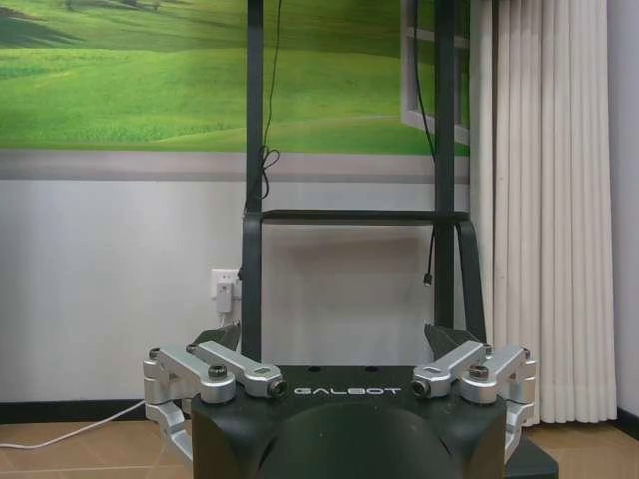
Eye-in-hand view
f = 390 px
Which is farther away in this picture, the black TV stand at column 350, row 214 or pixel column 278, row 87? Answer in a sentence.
Of the black TV stand at column 350, row 214 and pixel column 278, row 87, the one with the larger depth is pixel column 278, row 87.

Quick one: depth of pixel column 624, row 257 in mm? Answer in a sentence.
The image puts pixel column 624, row 257 at a depth of 1040 mm.

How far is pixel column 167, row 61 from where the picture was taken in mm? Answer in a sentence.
The distance from the camera to pixel column 167, row 61 is 1096 mm.

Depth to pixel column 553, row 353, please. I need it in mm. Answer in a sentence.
From where the picture was taken, pixel column 553, row 353 is about 1034 mm away.

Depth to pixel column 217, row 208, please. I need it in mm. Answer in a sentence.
The z-distance from the camera to pixel column 217, row 208 is 1109 mm.

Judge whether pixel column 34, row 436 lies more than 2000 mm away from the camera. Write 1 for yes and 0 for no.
0

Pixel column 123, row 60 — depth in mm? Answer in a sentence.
Relative to the camera, pixel column 123, row 60 sits at a depth of 1086 mm.

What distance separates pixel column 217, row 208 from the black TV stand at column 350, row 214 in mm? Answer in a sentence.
A straight line from pixel column 217, row 208 to the black TV stand at column 350, row 214 would be 446 mm long.

